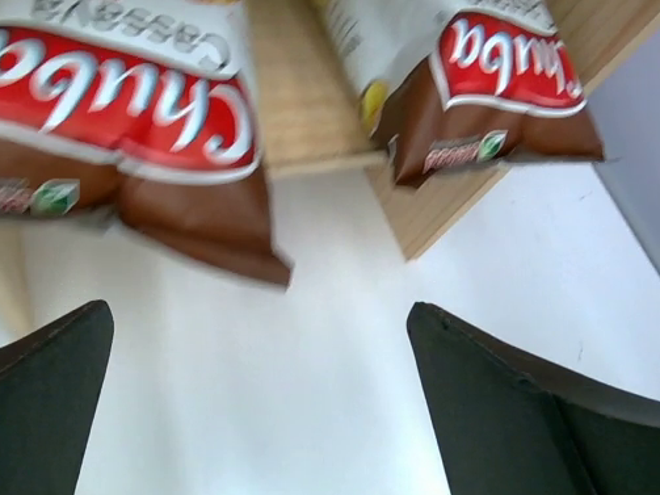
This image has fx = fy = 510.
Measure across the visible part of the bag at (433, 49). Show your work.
Physical size ≈ 12.7 cm
Edges: (351, 83), (544, 4)
Size in pixels = √((544 − 351)² + (83 − 4)²) = 209 px
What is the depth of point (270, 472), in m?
0.421
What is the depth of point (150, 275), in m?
0.478
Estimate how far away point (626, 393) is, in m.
0.084
